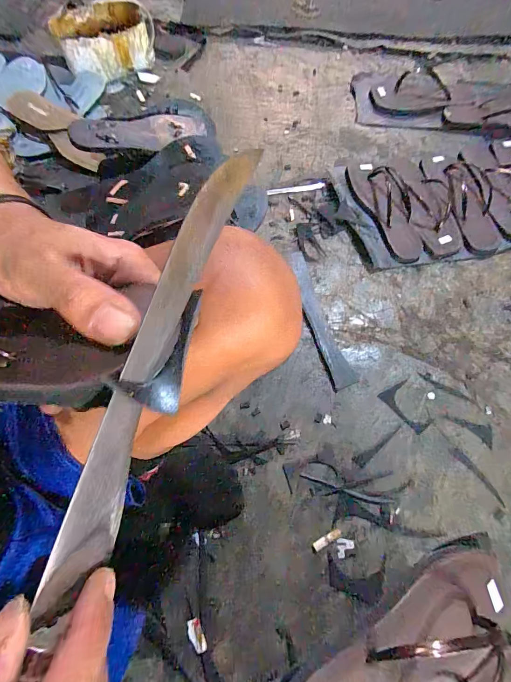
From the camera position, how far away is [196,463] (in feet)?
1.619

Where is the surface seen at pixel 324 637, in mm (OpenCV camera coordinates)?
(81, 349, 409)

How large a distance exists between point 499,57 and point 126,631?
1331 mm

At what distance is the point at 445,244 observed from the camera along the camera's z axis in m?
0.642

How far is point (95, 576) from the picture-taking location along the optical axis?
0.149 m

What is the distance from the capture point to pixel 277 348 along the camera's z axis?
9.56 inches

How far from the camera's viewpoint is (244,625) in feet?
1.400

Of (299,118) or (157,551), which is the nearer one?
(157,551)

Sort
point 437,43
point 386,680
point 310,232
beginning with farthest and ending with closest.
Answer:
point 437,43 > point 310,232 > point 386,680

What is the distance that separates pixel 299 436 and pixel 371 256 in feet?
1.148

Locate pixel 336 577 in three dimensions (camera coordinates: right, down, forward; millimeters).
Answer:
(102, 298, 438)

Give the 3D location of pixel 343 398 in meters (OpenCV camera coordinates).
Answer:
(0.134, 0.087, 0.531)

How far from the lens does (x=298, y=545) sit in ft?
1.505

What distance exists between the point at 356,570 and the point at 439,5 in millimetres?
1787

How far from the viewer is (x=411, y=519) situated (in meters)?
0.466

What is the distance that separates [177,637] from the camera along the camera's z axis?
1.400ft

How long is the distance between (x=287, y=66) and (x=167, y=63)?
292 millimetres

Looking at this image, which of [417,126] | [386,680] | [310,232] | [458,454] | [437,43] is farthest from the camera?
[437,43]

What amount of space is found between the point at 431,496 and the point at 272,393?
0.261 metres

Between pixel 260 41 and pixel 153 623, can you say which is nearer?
pixel 153 623

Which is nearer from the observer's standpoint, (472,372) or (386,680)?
(386,680)

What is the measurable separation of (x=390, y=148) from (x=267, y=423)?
0.625 metres

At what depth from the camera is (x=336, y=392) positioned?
21.04 inches
